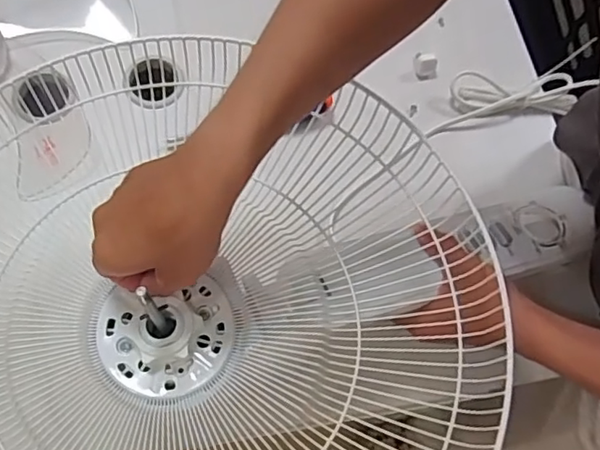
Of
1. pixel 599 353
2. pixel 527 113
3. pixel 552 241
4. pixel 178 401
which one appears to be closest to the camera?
pixel 178 401

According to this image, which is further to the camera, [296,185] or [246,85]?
[296,185]

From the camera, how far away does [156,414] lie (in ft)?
1.26

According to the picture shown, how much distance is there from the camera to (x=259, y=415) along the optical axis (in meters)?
0.39

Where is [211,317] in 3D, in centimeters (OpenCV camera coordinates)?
(-6.6, 6.8, 41.8)

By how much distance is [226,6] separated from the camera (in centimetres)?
70.9

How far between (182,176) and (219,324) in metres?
0.13

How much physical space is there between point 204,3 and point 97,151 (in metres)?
0.23

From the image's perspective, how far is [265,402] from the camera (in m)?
0.39

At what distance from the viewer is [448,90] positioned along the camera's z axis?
0.70 metres

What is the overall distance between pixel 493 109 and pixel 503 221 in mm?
166

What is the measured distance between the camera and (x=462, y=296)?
48.8cm

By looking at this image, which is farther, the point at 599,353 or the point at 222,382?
the point at 599,353

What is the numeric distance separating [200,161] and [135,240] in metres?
0.06

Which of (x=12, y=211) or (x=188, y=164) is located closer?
(x=188, y=164)

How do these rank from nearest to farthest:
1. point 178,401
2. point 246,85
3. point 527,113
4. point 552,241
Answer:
1. point 246,85
2. point 178,401
3. point 552,241
4. point 527,113

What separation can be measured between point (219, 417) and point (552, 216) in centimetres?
36.9

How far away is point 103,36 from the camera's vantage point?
0.67 meters

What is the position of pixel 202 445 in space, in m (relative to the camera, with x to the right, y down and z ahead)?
(-0.068, 0.151, 0.380)

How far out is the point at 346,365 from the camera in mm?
439

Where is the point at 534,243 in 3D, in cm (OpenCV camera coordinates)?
(21.0, 2.0, 56.6)

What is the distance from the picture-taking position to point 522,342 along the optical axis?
0.48 metres

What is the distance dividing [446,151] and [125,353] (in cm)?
44.7
